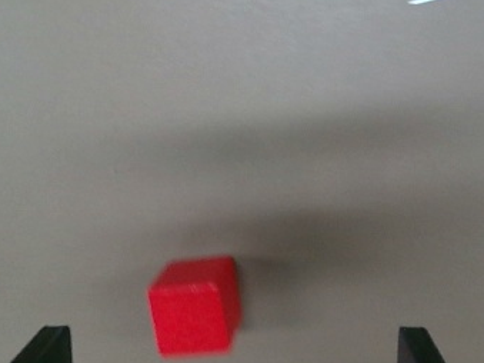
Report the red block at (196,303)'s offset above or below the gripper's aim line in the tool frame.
6.4 cm down
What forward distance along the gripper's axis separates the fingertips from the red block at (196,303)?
18.1 cm
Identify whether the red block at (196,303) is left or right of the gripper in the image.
Left
